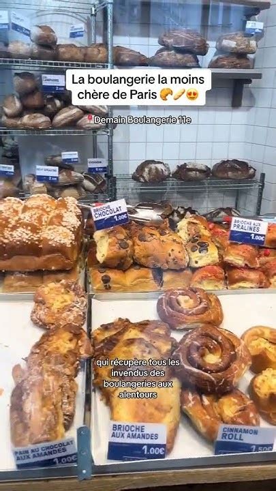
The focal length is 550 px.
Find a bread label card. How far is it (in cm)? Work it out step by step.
Position in the image: (46, 454)
Edge pixels: (14, 458), (76, 451)
Apparent size = sqrt((76 - 14)^2 + (458 - 451)^2) = 62 px
Actual size ≈ 10.0 cm
Depth = focal length * actual size / apparent size = 550 * 10.0 / 62 = 88.7 cm
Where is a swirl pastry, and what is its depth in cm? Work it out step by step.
Position in the image: (211, 359)
Edge pixels: (172, 354), (249, 365)
Apparent size = sqrt((249 - 172)^2 + (365 - 354)^2) = 78 px
Actual size ≈ 14.0 cm
Depth = focal length * actual size / apparent size = 550 * 14.0 / 78 = 98.7 cm
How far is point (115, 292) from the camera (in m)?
1.236
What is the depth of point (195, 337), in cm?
103.2
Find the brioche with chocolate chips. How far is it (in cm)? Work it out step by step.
Position in the image: (114, 247)
Edge pixels: (105, 230), (125, 269)
Apparent size = sqrt((125 - 105)^2 + (269 - 230)^2) = 44 px
Actual size ≈ 10.0 cm
Depth = focal length * actual size / apparent size = 550 * 10.0 / 44 = 125.0 cm
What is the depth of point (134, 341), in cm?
103.7
